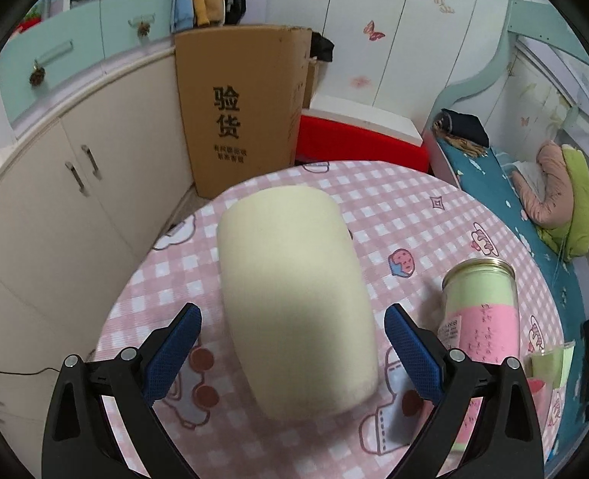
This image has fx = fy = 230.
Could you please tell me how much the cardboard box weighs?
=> I'm sorry, but the weight of the box can't be told from this photo.
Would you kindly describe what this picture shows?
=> A gripper with two dark fingers with blue pads reaches over a pink checked tabletop towards a pale, rounded cylindrical object, with a pink and green can-like container to the right and cabinets and a cardboard box behind.
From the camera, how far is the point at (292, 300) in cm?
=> 9.1 centimetres from the camera.
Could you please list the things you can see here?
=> I can see a pale rounded cylinder, a pink and green can-like container, a pink checked tabletop, a cardboard box, cabinets, some folded fabric and two gripper fingers.
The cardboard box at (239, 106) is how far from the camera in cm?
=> I'd say 71.7 centimetres.
